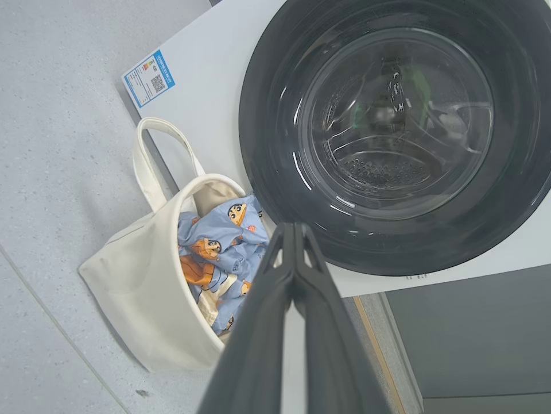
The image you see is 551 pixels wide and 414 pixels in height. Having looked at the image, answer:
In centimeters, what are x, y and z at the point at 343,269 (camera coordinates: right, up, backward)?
(15.2, -13.9, -60.3)

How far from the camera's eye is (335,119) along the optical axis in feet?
1.74

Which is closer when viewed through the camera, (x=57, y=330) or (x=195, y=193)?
(x=57, y=330)

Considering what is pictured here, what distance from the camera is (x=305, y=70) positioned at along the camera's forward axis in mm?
497

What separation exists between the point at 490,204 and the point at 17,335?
745 mm

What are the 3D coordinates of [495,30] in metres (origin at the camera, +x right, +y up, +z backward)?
(0.322, 0.262, -0.377)

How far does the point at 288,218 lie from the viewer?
55.0 cm

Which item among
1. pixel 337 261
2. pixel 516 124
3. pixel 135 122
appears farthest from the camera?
pixel 135 122

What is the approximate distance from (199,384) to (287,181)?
47.8 cm

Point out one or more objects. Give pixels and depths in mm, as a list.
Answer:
- drum (388, 167): 517 mm

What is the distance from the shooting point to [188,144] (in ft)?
1.67

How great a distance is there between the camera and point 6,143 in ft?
1.51

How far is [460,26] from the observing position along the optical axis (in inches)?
15.73

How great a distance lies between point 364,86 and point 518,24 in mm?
234

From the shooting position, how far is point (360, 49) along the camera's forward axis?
18.52 inches

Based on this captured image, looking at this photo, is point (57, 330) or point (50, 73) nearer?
point (57, 330)

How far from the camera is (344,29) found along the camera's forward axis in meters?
0.46

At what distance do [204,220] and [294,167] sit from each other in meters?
0.20
